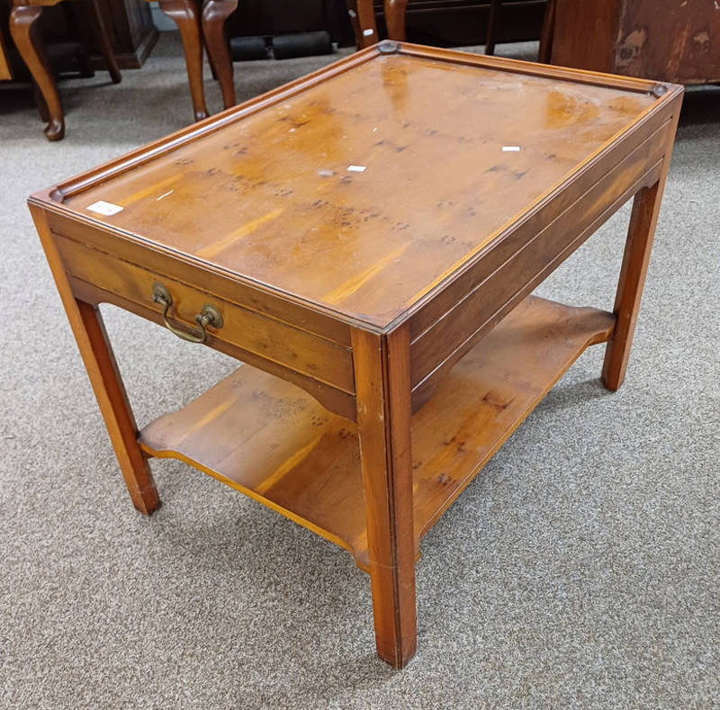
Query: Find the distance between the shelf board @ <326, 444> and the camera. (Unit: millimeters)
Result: The shelf board @ <326, 444> sits 1608 mm from the camera.
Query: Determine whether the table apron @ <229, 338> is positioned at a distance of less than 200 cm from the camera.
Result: yes
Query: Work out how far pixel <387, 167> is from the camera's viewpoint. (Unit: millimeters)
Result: From the lens, pixel <387, 167> is about 1491 mm away.
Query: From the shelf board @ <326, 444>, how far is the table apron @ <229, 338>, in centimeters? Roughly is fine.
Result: In the real scene, the shelf board @ <326, 444> and the table apron @ <229, 338> are separated by 33 cm, point to point.
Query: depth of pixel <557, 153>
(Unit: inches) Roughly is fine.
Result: The distance between the lens and pixel <557, 153> is 58 in.
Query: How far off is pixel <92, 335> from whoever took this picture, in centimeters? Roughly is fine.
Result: In this image, the depth of pixel <92, 335> is roughly 151 cm.
